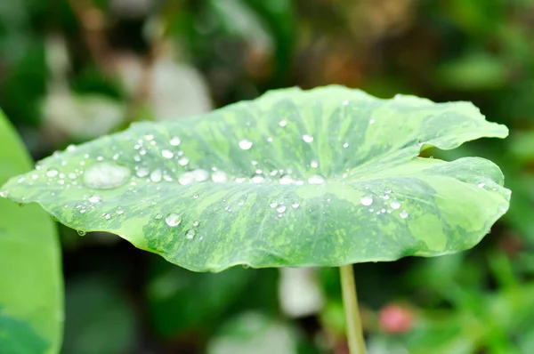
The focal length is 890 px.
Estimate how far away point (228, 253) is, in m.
0.306
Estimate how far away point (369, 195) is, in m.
0.323
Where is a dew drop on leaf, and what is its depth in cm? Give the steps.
Position in the image: (106, 176)
Edge pixels: (84, 178), (130, 173)
Apparent span = √((130 − 84)² + (178 − 173)²) = 46 px
Real span ≈ 1.9 cm
Depth = focal length × real span / apparent span = 890 × 1.9 / 46 = 36.8 cm
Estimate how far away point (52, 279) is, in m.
0.401
